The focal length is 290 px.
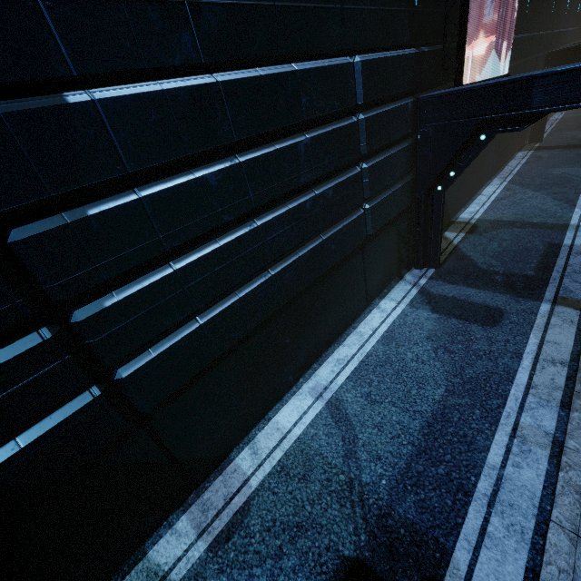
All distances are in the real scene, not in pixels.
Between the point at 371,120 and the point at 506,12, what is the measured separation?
10.9m

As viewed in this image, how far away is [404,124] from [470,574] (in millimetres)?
8458

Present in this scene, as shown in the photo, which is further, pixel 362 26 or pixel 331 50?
pixel 362 26

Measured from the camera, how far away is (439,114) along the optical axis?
23.5 feet

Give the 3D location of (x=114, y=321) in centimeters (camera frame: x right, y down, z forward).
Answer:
(-205, 37, 340)

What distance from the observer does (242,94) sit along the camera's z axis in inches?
153

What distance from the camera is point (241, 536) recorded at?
455 centimetres

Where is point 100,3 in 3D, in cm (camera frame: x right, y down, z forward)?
(-185, -280, 283)

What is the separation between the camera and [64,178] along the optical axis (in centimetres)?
278

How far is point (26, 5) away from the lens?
249 centimetres

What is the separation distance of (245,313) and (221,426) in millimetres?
2237

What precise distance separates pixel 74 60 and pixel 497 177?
61.2 feet

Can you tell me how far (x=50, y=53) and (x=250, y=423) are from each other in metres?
6.03

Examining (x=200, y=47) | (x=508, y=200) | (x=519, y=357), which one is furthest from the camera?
(x=508, y=200)

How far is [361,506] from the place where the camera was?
4.54 m

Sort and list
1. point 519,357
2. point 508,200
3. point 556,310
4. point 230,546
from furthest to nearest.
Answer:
point 508,200 → point 556,310 → point 519,357 → point 230,546

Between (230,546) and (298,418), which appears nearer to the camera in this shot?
(230,546)

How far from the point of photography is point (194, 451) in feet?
16.5

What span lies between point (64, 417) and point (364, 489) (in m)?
4.41

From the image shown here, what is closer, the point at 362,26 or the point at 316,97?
the point at 316,97

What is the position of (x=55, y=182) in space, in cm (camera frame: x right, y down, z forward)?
(-221, -101, 274)

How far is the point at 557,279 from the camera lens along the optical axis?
26.0 feet

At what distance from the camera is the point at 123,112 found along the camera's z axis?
2984 millimetres
